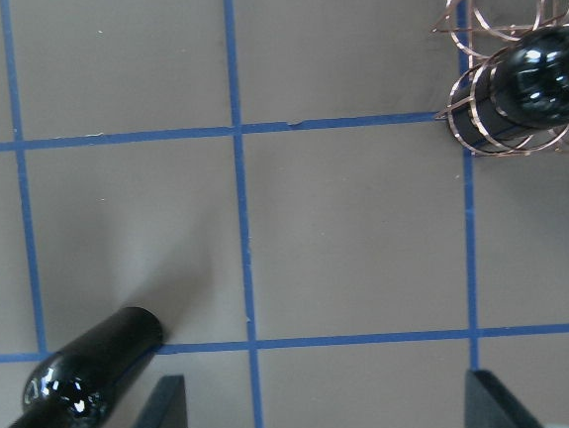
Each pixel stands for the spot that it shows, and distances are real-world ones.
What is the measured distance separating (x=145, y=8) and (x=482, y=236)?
434mm

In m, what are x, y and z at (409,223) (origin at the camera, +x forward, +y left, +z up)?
(0.494, -0.135, -0.010)

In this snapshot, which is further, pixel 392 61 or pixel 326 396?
pixel 326 396

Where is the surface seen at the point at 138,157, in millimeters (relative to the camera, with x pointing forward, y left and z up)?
(498, 159, 62)

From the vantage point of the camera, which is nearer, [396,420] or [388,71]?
[388,71]

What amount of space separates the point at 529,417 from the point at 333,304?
39.4cm

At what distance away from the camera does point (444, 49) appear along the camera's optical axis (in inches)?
18.71

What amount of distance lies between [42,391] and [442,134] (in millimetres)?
435

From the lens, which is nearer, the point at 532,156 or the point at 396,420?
the point at 532,156

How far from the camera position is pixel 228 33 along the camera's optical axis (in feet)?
1.583

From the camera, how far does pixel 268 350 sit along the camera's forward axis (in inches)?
20.19

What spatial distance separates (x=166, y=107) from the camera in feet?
1.615

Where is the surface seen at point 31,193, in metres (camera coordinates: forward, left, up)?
(0.507, 0.279, 0.022)

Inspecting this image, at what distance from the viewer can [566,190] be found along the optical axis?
19.04 inches

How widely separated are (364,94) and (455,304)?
0.249 meters

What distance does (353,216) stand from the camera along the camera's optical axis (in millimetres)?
495

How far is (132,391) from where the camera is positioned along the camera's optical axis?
525mm

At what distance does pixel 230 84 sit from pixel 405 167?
0.680 feet

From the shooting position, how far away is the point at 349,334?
50.8 centimetres

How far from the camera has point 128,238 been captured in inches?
19.98

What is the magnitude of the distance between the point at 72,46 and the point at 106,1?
5.9cm
